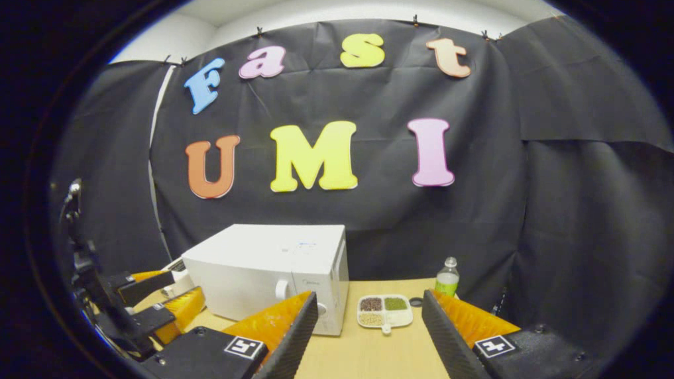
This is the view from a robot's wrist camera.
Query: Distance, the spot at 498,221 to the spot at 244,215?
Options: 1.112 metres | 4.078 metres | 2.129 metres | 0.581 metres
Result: 1.112 metres
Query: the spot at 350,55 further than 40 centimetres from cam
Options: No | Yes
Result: Yes
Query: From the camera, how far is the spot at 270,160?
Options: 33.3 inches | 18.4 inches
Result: 33.3 inches
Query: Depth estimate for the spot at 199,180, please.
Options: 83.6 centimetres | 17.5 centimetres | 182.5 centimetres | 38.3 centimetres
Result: 83.6 centimetres
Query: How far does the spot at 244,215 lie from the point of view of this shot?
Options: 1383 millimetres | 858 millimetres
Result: 858 millimetres
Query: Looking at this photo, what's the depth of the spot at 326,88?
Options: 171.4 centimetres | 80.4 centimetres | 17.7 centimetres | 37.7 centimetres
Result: 80.4 centimetres
